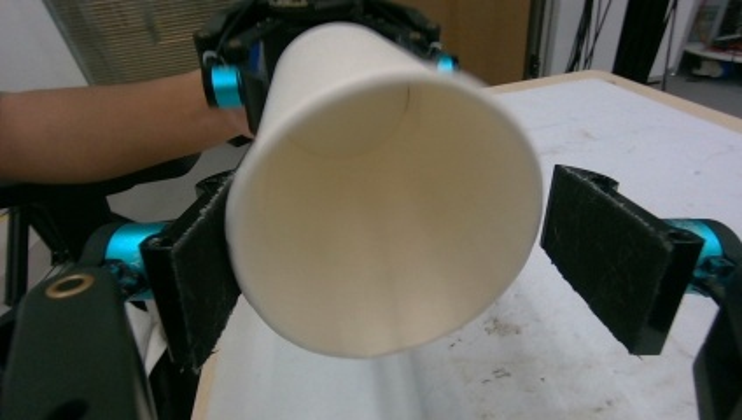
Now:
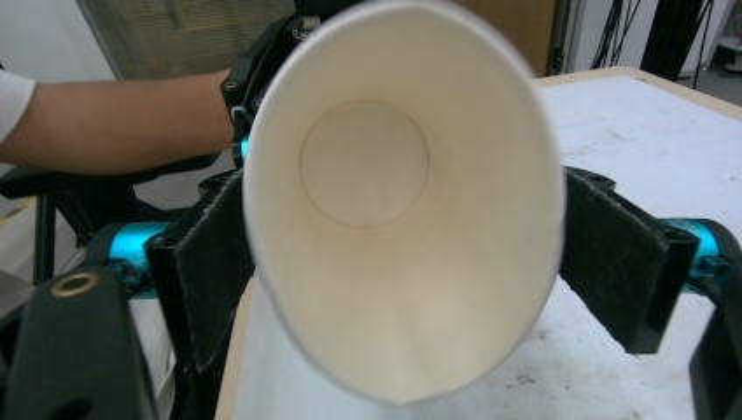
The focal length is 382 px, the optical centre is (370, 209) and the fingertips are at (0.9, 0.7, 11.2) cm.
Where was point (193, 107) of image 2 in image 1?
[168, 105]
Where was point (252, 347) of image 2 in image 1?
[227, 355]
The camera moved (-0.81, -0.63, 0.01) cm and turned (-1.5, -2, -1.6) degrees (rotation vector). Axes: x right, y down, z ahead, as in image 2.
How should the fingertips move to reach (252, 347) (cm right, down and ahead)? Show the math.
Same point in image 1: (227, 355)
Lens distortion: small
Without the rotation = (227, 355) rotated by (1.5, 2, 1.6) degrees = (239, 338)
Parallax in x = 239 - 252 = -13 px
Pixels from centre = 239 - 370 = -131 px
Depth = (focal length * move right - pixels from centre * move ahead) / parallax = (382 * (-0.81) - (-131) * 0.01) / (-13) = (-309.42 - (-1.31)) / (-13) = -308.11 / (-13) = 23.7 cm
Right of the camera = (x - centre x) * depth / focal length = (252 - 370) * 23.7 / 382 = -7.3 cm
Down from the camera = (y - centre y) * depth / focal length = (347 - 209) * 23.7 / 382 = 8.6 cm
From the fingertips = (right, down, depth) - fingertips = (-7.3, 8.6, 23.7) - (0.9, 0.7, 11.2) = (-8.2, 7.9, 12.5) cm
Between the fingers? no
